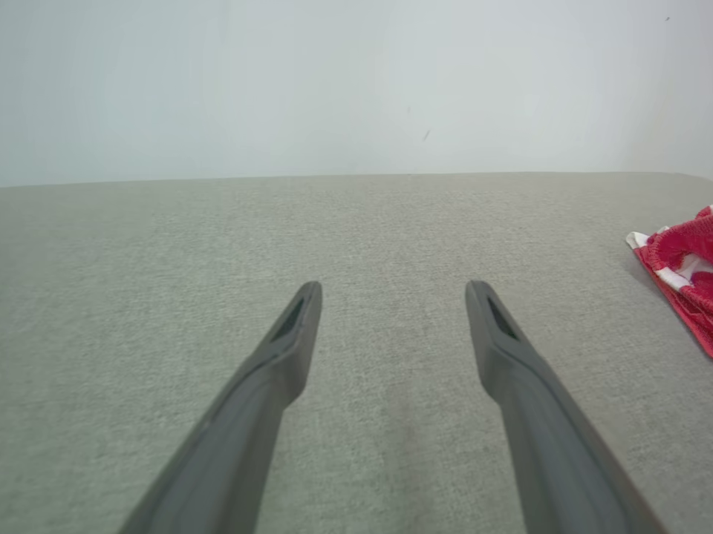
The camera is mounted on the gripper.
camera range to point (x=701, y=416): 15 centimetres.
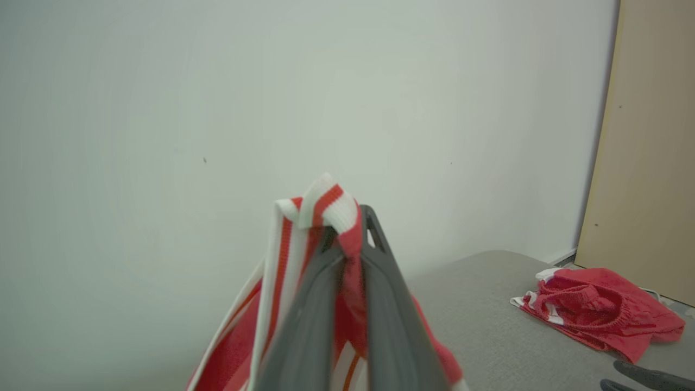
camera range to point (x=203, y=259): 43 centimetres.
